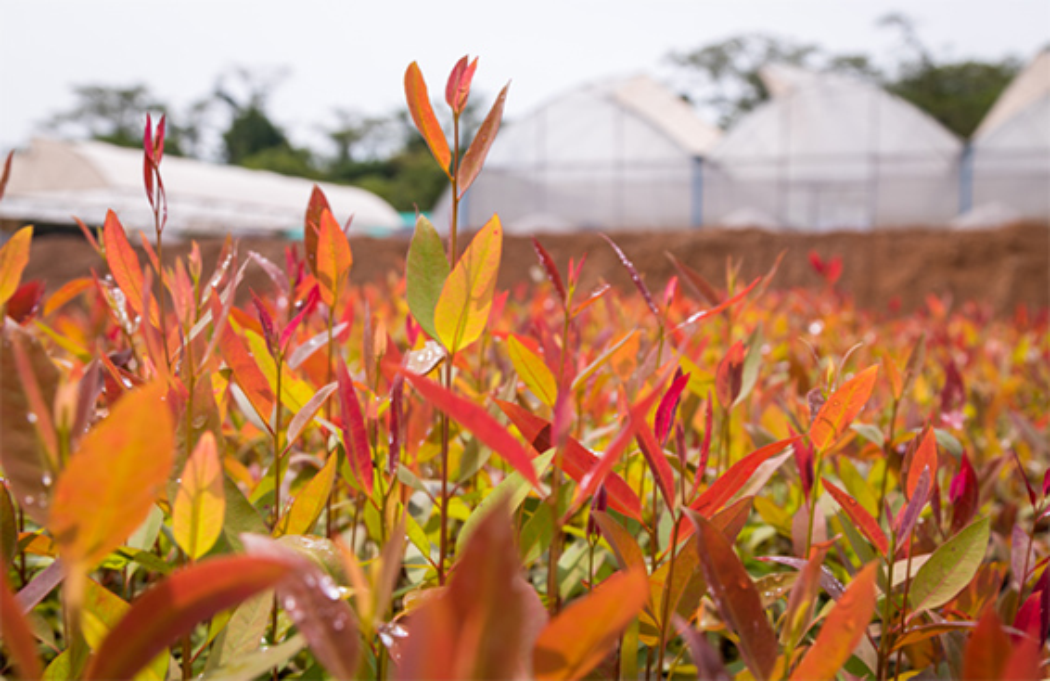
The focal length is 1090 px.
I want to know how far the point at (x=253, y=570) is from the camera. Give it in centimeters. 39
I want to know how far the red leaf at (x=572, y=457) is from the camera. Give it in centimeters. 42
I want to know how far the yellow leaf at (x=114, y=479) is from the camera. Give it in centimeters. 40
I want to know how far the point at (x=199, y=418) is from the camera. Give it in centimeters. 43
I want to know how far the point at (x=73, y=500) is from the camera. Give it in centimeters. 40
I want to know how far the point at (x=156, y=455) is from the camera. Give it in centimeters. 40
